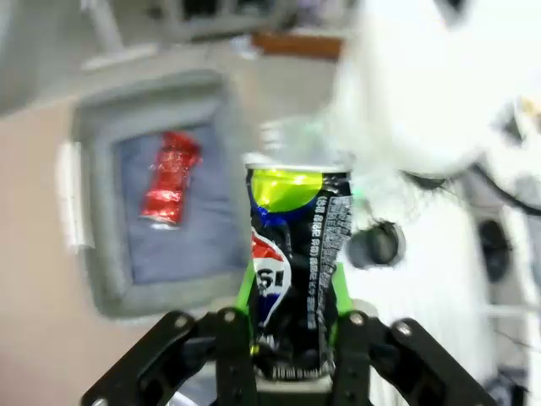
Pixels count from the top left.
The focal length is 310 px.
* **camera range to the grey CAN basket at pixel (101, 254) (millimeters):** 352
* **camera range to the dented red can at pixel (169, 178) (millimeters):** 382
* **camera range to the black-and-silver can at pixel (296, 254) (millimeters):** 124
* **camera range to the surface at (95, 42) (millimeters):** 1391
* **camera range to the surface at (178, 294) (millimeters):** 365
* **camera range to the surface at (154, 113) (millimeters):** 408
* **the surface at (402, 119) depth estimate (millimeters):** 260
